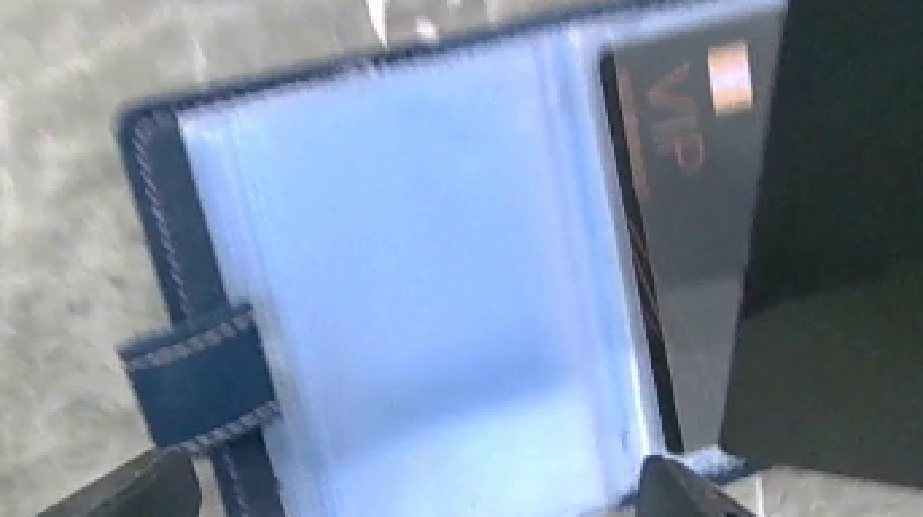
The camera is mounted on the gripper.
- which side of the image does the dark VIP card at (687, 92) need to move toward to line up with the gripper? Answer in JSON.
- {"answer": "left"}
- How far should the dark VIP card at (687, 92) move left/right, up/down and forward/back, in the camera's frame, to reach where the card holder at (399, 362) is? [metres] Round it. Positive means right and down and forward. Answer in JSON.
- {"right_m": -0.06, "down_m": 0.05, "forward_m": 0.00}
